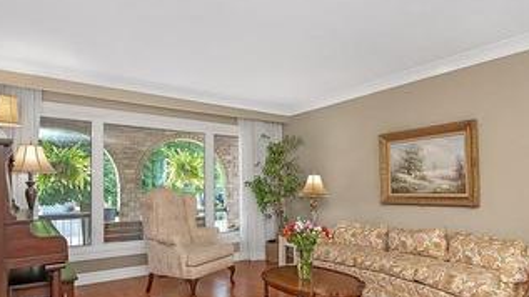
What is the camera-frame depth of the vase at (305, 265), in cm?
291.2
